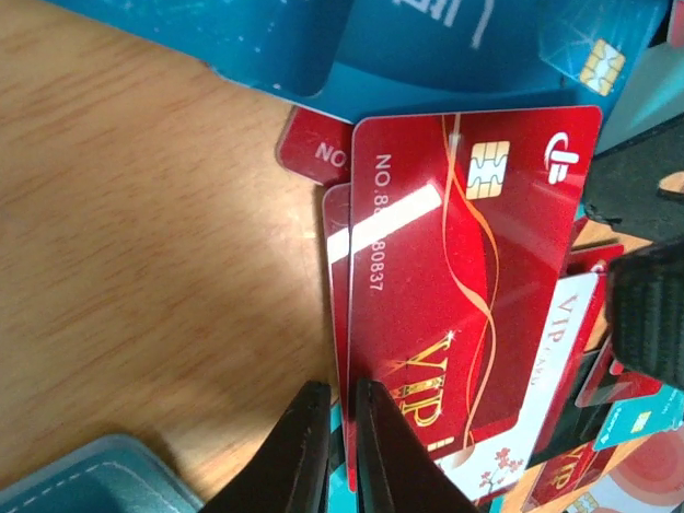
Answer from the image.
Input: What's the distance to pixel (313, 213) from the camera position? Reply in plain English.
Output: Its depth is about 2.9 inches.
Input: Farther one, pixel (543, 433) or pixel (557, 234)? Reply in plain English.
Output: The farther one is pixel (543, 433).
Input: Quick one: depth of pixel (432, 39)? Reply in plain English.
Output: It's roughly 2.6 inches from the lens.
